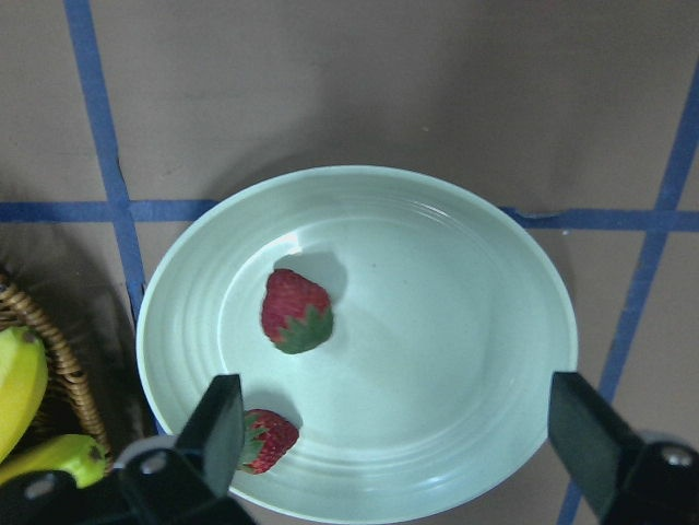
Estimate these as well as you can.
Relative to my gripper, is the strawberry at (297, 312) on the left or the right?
left
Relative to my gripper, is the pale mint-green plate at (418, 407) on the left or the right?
right
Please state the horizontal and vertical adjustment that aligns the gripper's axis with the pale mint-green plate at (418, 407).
1.7 cm right, then 5.6 cm down
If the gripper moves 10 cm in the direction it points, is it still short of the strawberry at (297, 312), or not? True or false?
false
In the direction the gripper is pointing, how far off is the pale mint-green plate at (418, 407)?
~9.3 cm
